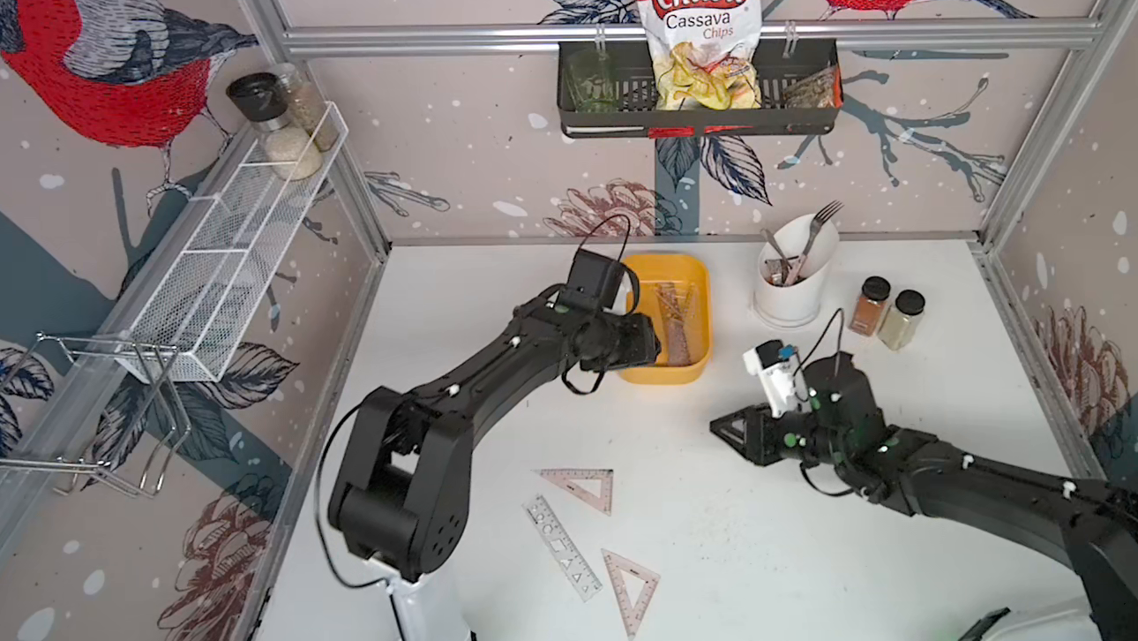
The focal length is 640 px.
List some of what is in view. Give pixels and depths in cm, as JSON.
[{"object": "clear grey stencil ruler", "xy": [677, 571], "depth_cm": 84.6}, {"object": "black lid jar on shelf", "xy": [263, 97], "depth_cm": 78.8}]
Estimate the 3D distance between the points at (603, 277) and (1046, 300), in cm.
82.4
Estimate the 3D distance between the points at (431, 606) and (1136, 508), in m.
0.576
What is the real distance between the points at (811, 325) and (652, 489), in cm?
39.6
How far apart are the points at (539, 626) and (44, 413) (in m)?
0.564
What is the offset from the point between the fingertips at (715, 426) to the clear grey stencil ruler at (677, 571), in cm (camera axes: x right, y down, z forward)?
-5.2, 19.0, -0.6
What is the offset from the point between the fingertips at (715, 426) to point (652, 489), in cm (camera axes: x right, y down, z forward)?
-8.5, 10.1, 5.9
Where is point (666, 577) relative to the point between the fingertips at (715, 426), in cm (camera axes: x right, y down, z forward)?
-6.6, 19.3, -1.7
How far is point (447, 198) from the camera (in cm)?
121.4
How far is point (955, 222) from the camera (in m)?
1.251
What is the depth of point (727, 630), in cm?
79.9
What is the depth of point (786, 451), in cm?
75.9
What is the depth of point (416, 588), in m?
0.512
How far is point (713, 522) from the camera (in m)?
0.886
